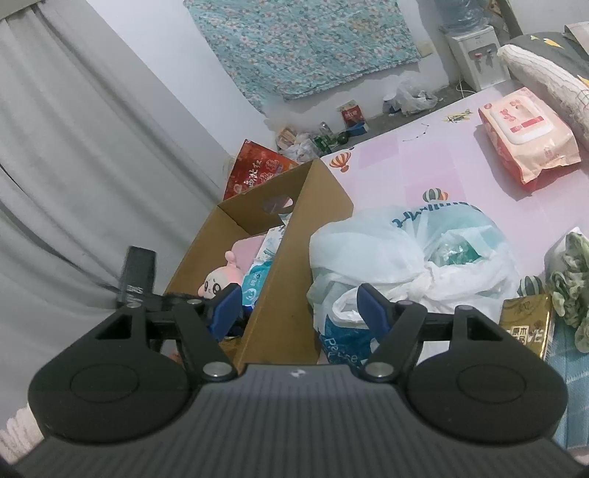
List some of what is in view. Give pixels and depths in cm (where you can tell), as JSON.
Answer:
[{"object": "pink wipes pack", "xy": [526, 136], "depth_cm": 25.5}, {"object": "pink bed sheet", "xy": [423, 162], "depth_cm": 45.3}, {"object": "gold pack", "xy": [526, 327], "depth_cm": 16.8}, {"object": "pillow", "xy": [545, 74]}, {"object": "tied white plastic bag", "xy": [405, 257], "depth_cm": 22.2}]

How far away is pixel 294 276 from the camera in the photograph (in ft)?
1.01

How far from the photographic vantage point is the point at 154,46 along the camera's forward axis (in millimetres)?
1376

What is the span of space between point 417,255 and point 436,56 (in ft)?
5.59

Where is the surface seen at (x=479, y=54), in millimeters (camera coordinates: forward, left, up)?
(1023, -970, 960)

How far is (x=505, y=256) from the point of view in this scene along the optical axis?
0.20 meters

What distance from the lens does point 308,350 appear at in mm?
290

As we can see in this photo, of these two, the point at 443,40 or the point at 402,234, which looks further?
the point at 443,40

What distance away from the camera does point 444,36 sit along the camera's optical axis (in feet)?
3.68

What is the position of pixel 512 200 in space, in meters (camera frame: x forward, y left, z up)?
(0.278, -0.273, 0.040)

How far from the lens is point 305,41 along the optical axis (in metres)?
1.43

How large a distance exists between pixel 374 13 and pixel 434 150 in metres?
1.35

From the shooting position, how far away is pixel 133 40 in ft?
4.19

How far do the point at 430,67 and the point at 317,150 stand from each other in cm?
96.1

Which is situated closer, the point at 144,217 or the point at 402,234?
the point at 402,234

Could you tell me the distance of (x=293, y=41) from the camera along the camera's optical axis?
4.721 feet

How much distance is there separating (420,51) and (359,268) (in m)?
1.70
